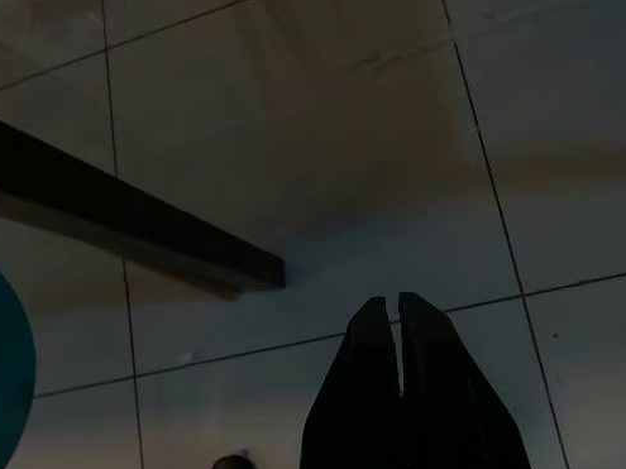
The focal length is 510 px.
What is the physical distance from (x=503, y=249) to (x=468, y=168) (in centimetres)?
12.6

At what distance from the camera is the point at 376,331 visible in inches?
3.51

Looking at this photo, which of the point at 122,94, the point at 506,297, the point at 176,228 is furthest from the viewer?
the point at 122,94

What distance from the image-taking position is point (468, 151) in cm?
71.1

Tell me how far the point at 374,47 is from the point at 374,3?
7.7cm

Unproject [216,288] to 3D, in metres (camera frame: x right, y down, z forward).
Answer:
(-0.134, 0.076, 0.725)

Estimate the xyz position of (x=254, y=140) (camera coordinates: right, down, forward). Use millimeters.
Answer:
(-92, -150, 831)

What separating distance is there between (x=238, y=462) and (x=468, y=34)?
68.9 cm

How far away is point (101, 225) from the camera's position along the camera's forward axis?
398mm

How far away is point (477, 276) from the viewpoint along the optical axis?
2.172 feet

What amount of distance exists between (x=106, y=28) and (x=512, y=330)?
860 millimetres

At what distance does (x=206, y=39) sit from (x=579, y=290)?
70.8 centimetres

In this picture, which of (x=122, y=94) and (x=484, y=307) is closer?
(x=484, y=307)

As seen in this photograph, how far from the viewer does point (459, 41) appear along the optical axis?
75.1 centimetres

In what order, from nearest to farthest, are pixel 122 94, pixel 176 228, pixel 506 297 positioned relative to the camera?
1. pixel 176 228
2. pixel 506 297
3. pixel 122 94

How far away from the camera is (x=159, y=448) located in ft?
2.41

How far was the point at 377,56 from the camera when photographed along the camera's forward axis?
31.26 inches

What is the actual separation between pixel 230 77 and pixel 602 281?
0.64m

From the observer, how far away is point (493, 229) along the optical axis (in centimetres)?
67.1

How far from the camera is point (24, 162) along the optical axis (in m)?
0.33

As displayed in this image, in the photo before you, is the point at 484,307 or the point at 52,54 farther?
the point at 52,54

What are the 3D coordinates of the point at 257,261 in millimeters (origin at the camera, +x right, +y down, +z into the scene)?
(-70, 34, 657)

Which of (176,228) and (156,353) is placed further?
(156,353)
